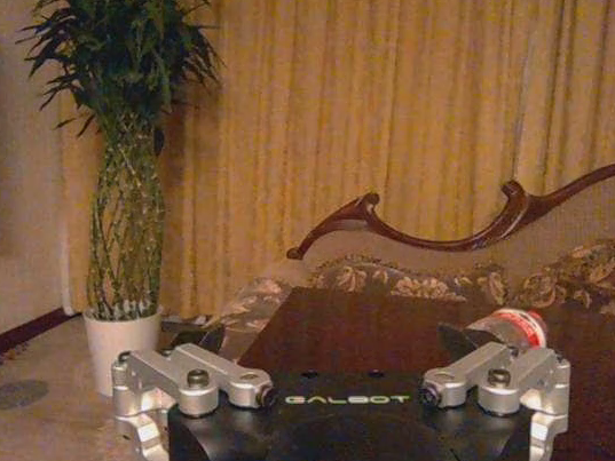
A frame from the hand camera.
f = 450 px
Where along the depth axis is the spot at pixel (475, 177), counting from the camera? 2291 mm
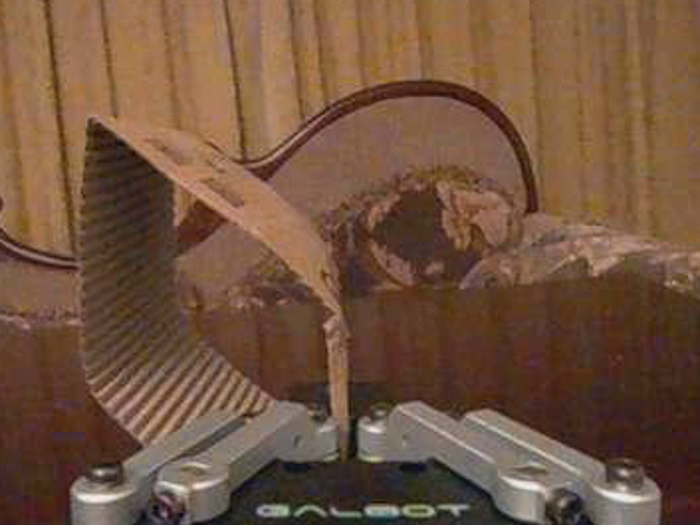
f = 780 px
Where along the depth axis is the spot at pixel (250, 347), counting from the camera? 622 mm
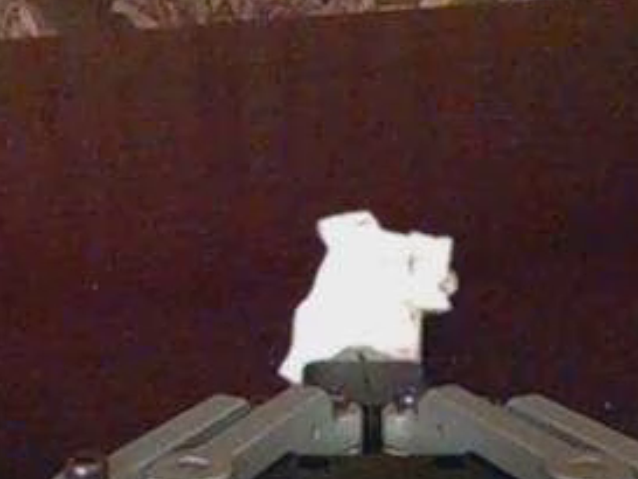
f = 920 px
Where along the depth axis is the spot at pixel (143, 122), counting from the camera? 385 mm
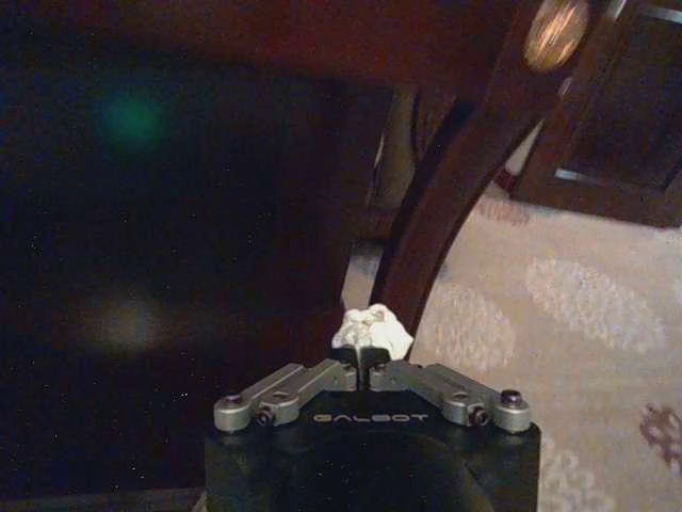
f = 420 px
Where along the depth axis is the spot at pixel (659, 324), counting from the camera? 1314 mm
